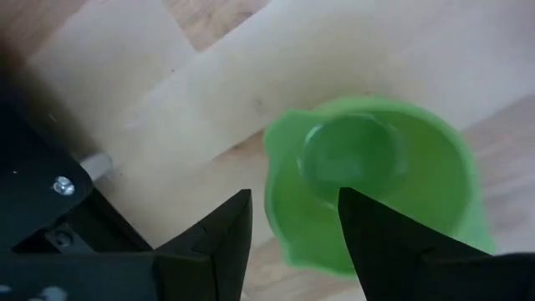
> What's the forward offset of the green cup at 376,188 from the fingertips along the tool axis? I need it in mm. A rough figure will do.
15 mm more.
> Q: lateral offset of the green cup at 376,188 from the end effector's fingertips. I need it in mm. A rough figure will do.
Estimate: 39 mm right.
